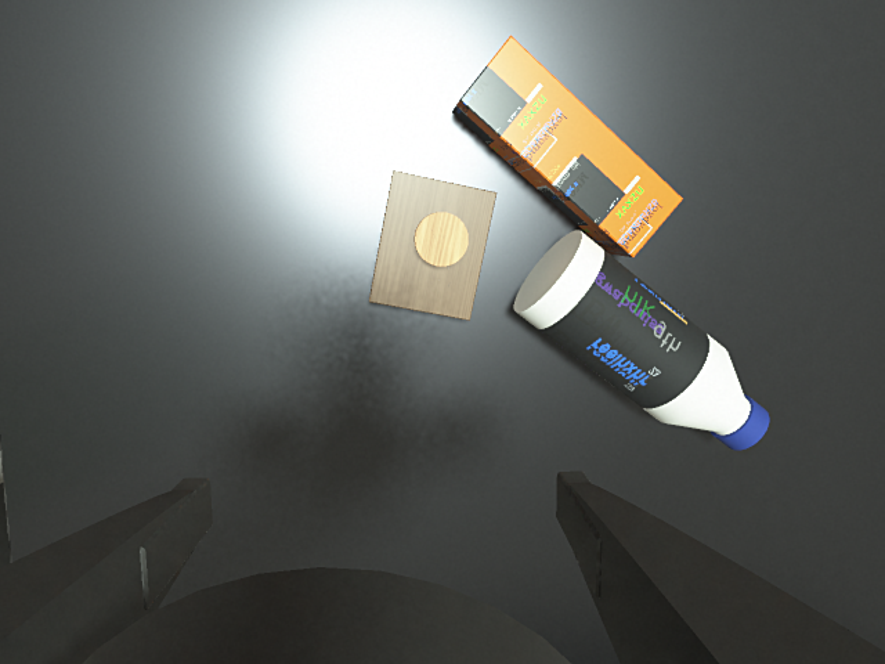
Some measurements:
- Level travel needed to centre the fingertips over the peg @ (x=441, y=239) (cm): 7 cm
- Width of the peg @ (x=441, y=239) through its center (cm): 3 cm
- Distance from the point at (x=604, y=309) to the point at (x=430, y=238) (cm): 10 cm
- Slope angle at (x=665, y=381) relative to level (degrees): 20 deg
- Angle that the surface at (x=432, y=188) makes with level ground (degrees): 0 deg
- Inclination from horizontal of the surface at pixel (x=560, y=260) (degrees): 90 deg
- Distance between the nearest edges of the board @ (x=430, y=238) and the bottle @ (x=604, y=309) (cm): 2 cm
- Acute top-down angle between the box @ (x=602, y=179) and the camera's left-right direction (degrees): 40 deg
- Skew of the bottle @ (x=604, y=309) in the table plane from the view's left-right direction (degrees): 37 deg
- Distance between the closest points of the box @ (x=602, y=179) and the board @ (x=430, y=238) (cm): 2 cm
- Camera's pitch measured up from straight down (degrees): 12 deg
